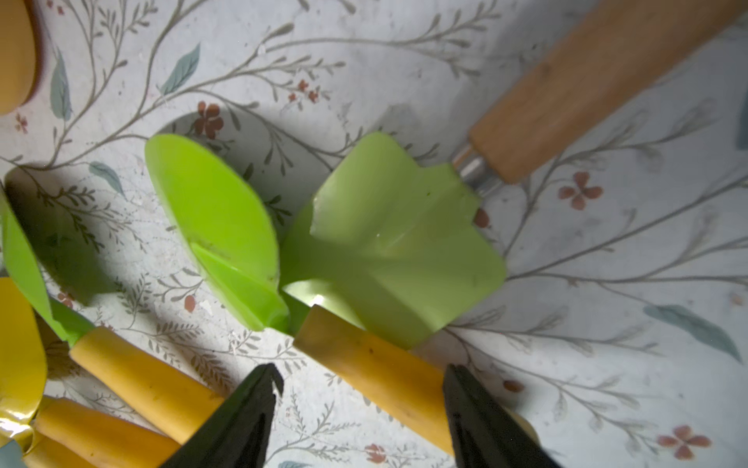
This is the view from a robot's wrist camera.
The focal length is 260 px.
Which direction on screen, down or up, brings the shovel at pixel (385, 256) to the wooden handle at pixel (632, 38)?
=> up
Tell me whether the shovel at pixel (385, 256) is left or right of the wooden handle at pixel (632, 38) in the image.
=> left
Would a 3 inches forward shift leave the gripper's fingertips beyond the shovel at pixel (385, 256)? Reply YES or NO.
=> YES
